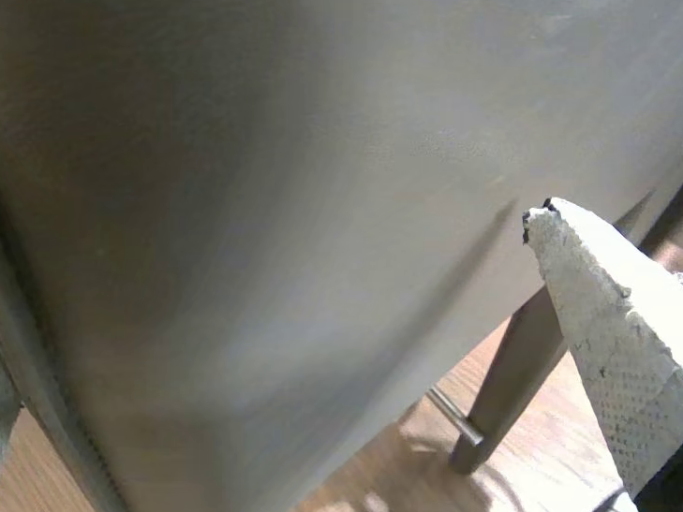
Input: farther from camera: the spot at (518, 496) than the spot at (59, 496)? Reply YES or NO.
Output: YES
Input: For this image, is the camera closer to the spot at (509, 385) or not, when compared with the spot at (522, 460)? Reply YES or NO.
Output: YES
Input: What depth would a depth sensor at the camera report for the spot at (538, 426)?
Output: around 86.2 centimeters
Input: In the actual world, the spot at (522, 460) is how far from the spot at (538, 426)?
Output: around 5.9 centimeters
